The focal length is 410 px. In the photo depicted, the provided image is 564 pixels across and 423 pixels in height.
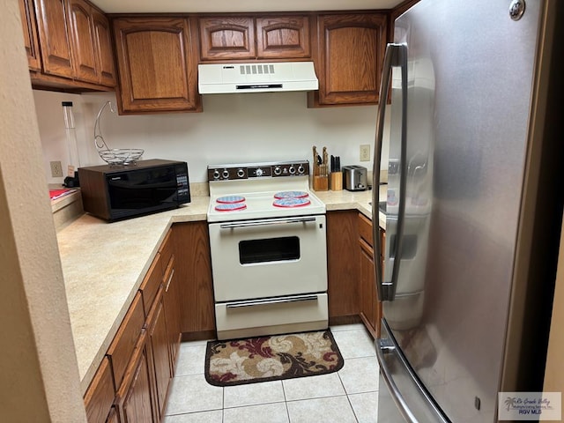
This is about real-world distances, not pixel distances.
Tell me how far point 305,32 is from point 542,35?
82.1 inches

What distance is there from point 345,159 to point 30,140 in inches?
103

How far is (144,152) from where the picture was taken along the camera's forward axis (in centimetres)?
285

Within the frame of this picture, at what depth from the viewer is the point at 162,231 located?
6.80 feet

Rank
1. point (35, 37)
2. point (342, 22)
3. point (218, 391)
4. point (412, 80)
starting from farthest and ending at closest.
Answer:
point (342, 22) → point (218, 391) → point (35, 37) → point (412, 80)

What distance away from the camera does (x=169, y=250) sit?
227 cm

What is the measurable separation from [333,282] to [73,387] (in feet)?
6.74

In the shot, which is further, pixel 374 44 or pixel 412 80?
pixel 374 44

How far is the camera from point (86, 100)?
8.88ft

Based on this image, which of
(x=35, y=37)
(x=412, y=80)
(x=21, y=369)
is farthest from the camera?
(x=35, y=37)

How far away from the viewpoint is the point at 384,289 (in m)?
1.32

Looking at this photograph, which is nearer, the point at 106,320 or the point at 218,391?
the point at 106,320

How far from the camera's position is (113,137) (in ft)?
9.14

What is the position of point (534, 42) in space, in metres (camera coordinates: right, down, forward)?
(0.41, -0.27, 0.66)

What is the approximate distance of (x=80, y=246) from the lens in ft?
6.11

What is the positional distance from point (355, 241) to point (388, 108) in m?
1.06

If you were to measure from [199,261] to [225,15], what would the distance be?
4.85ft

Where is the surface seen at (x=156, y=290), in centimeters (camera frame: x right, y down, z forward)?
(-56, 35, 183)

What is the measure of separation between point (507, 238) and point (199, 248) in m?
1.92

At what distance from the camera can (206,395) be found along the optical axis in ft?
6.92

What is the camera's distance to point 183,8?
7.64ft

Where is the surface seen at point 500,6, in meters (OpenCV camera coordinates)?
(0.39, -0.37, 0.73)

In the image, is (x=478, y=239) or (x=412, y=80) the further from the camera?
(x=412, y=80)
